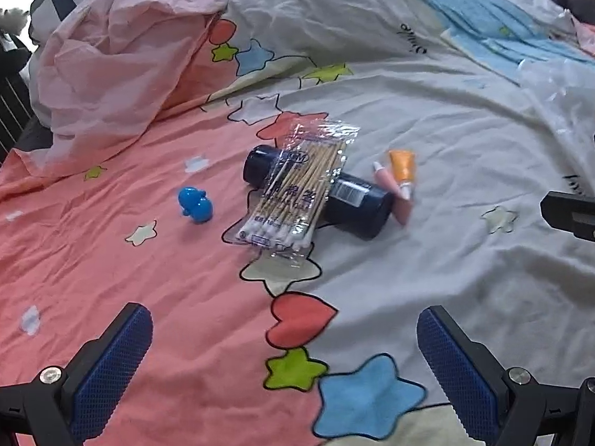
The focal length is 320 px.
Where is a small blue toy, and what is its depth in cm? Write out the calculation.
Location: (192, 200)
Edges: (189, 187), (202, 222)
Size in the image = √((202 − 189)² + (222 − 187)²) = 37 px
Real size ≈ 3.3 cm
Depth = focal length × real size / size in the image = 320 × 3.3 / 37 = 28.5 cm
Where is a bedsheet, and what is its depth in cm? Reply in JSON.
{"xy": [283, 403], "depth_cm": 17.4}
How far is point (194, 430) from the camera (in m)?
0.168
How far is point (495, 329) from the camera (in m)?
0.173
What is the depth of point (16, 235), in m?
0.317
